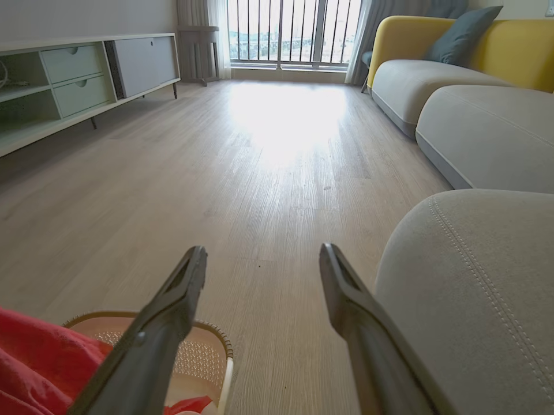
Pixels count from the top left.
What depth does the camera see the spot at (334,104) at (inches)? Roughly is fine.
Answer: 98 inches.
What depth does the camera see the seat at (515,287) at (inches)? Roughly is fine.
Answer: 11 inches.
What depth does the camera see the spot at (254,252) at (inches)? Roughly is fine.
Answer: 33 inches.
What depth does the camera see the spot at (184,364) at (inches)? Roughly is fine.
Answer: 18 inches.
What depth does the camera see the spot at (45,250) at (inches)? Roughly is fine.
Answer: 32 inches.
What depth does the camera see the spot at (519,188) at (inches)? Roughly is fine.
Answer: 31 inches.
